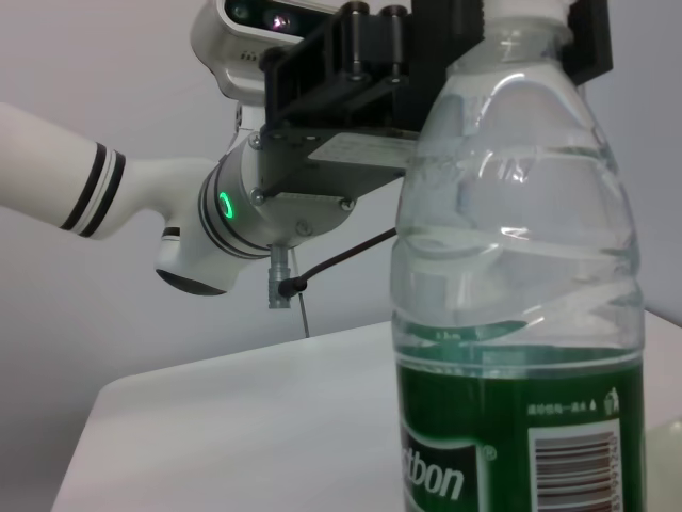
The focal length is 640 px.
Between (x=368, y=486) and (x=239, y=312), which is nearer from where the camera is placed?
(x=368, y=486)

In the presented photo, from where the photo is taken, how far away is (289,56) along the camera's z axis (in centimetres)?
13.8

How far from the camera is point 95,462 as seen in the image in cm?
55.9

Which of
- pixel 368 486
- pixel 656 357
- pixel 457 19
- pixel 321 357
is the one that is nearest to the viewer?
pixel 457 19

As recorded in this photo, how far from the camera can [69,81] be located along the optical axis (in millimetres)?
667

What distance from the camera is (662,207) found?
26.54 inches

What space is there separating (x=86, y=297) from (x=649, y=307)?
0.629 meters

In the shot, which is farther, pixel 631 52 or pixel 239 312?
pixel 239 312

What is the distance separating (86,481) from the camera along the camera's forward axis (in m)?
0.531

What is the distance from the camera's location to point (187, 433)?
58.3cm

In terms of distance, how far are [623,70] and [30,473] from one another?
0.806 metres

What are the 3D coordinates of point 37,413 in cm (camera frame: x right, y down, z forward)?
(-35.6, 17.9, 74.9)

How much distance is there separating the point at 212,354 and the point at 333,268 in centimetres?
17.8

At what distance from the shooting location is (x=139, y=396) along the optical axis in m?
0.675

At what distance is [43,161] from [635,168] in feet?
1.930

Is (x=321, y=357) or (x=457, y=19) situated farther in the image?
(x=321, y=357)

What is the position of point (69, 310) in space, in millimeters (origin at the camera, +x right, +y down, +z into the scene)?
(-310, 59, 725)

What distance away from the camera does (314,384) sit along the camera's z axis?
64.1cm

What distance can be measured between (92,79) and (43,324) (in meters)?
0.274

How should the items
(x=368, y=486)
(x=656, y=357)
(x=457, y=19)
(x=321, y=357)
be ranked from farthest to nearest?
(x=321, y=357) → (x=656, y=357) → (x=368, y=486) → (x=457, y=19)

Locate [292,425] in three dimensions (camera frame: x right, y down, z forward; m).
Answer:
(-0.049, 0.148, 0.572)

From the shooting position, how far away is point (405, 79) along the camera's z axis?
0.120m

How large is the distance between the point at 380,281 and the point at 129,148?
328 millimetres
